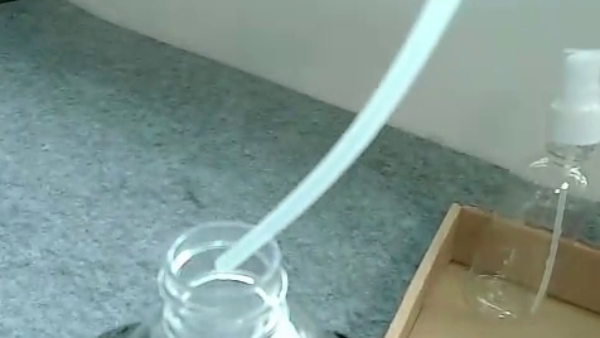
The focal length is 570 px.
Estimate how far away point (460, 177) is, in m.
0.434
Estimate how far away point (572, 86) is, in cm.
25.2
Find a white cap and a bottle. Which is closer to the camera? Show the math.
White cap: pixel (577, 110), depth ≈ 25.2 cm
Bottle: pixel (512, 268), depth ≈ 33.2 cm
Compare the depths: 25.2 < 33.2
Closer: white cap
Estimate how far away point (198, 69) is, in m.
0.558
